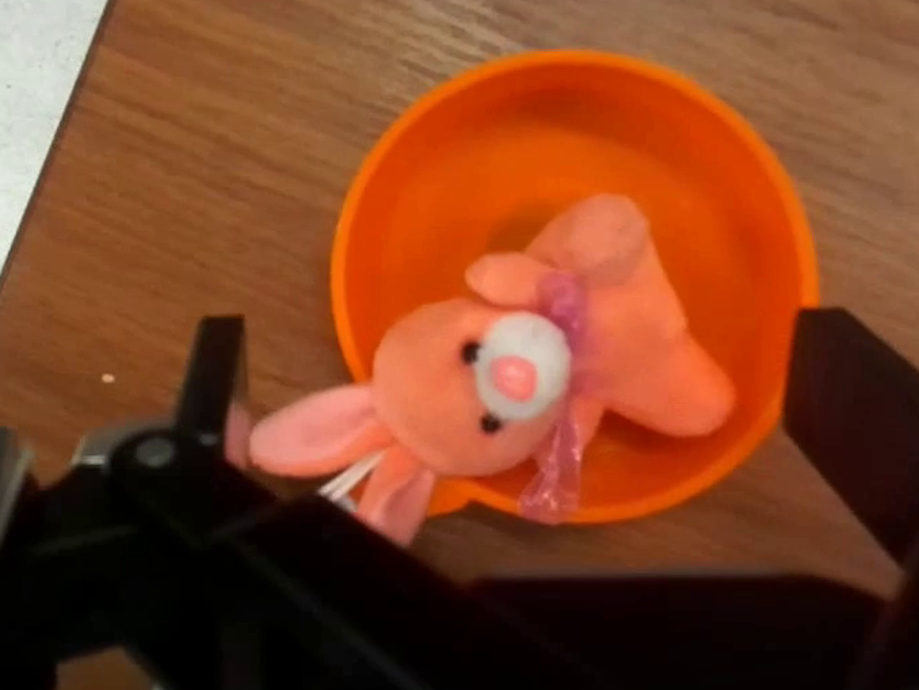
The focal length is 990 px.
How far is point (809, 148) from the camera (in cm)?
21.2
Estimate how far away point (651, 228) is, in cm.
21.1
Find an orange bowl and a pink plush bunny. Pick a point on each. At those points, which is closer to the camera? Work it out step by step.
Orange bowl: pixel (556, 128), depth ≈ 20.9 cm
Pink plush bunny: pixel (502, 365), depth ≈ 16.9 cm
Compare the depths: 16.9 < 20.9
Closer: pink plush bunny
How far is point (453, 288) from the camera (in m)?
0.215
